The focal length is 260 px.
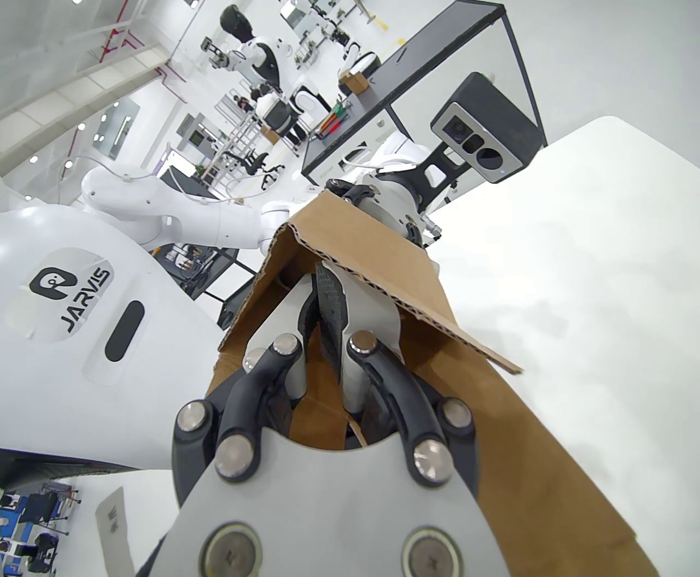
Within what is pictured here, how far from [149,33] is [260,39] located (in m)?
5.93

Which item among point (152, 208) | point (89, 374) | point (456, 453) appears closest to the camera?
point (456, 453)

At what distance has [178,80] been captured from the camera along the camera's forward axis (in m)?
5.42

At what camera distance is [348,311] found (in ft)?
0.30

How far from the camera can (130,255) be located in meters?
0.30

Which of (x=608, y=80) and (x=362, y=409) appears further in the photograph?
(x=608, y=80)

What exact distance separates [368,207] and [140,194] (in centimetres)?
40.1

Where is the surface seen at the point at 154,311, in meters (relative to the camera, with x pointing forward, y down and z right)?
(0.311, 0.042, -0.228)

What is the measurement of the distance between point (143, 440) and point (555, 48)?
287.2 centimetres

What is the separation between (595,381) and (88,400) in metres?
0.60

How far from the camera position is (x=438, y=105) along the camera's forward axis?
786 millimetres

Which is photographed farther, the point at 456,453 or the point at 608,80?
the point at 608,80

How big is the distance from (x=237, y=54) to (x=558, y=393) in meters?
1.87

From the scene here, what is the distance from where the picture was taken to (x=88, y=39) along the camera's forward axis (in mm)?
4167

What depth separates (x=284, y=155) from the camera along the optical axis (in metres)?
3.69

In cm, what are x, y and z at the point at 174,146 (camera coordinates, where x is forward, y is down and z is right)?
(534.2, -271.7, -351.4)

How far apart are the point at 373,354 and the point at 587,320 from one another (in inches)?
19.01

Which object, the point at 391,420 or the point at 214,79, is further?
the point at 214,79

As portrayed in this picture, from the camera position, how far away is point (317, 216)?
111mm

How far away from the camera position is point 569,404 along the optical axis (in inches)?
13.83

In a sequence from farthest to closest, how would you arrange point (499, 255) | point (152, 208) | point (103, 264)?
point (499, 255) > point (152, 208) > point (103, 264)

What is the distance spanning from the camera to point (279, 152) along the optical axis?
12.419ft

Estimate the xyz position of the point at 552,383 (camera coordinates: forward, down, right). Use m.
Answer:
(0.379, 0.162, 0.315)
